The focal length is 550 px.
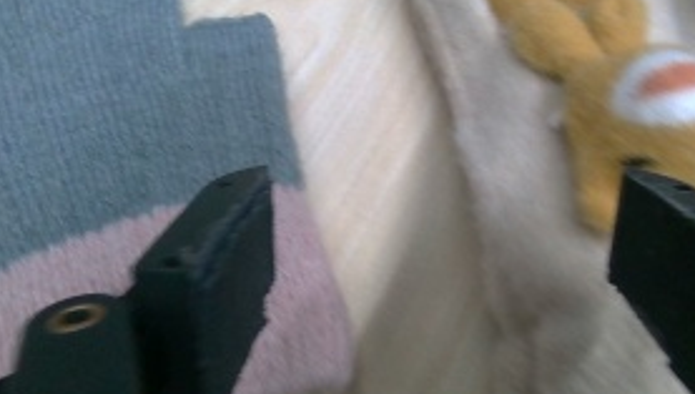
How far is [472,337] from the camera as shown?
14.8 centimetres

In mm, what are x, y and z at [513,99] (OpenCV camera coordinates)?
(47, -28, 149)

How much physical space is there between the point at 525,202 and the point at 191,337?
9.9cm

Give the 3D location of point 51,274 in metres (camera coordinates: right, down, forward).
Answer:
(-0.067, 0.018, 0.132)

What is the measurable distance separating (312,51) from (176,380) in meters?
0.131

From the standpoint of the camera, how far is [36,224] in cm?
13.8

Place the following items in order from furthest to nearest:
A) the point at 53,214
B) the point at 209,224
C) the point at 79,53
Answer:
1. the point at 79,53
2. the point at 53,214
3. the point at 209,224

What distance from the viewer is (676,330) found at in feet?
0.255

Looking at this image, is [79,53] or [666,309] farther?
[79,53]

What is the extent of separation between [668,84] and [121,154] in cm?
13.4

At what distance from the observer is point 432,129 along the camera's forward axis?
0.564ft

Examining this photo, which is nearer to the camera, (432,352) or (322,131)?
(432,352)

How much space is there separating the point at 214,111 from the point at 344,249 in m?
0.054

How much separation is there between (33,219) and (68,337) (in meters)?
0.087

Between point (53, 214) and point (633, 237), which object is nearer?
point (633, 237)

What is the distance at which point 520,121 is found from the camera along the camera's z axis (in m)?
0.146

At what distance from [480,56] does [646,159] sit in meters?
0.075

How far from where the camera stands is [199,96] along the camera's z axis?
16.0 cm

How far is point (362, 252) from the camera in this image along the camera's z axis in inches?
6.12

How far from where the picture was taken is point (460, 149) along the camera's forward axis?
0.163 metres

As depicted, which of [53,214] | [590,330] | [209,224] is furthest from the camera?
[53,214]

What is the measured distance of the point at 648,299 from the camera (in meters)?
0.085

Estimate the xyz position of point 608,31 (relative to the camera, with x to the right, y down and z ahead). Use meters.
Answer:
(0.074, -0.047, 0.146)
